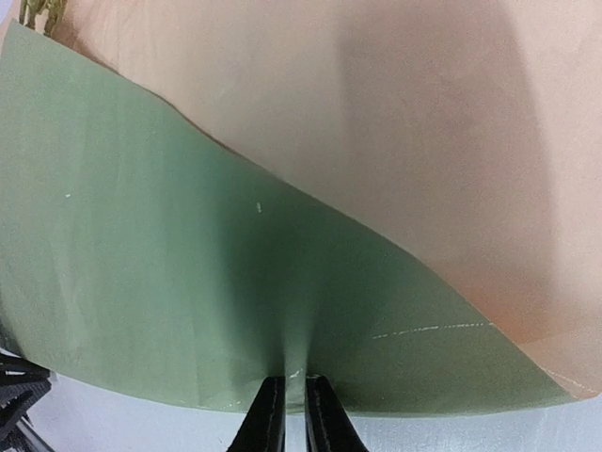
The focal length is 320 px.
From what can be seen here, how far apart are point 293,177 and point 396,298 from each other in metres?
0.04

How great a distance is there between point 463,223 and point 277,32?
0.08m

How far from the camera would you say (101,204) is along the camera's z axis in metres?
0.12

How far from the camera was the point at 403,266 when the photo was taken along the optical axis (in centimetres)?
7.7

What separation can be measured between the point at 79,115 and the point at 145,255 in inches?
3.02

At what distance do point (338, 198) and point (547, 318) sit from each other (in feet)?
0.22

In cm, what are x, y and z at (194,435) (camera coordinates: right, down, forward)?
(-4.6, 9.6, 12.3)

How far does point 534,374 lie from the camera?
6.7 cm

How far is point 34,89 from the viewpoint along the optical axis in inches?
4.98

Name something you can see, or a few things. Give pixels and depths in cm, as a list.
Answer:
- paper [188, 264]: 10.2 cm

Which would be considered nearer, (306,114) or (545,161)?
(545,161)

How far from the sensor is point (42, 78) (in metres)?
0.12

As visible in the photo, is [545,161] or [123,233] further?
[123,233]

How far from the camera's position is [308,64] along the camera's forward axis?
8.5 centimetres

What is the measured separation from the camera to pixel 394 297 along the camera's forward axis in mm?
78

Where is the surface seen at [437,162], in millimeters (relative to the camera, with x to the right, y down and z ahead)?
(36, -16, 74)

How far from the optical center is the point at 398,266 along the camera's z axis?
0.254 feet

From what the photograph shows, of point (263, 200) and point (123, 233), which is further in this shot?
point (123, 233)
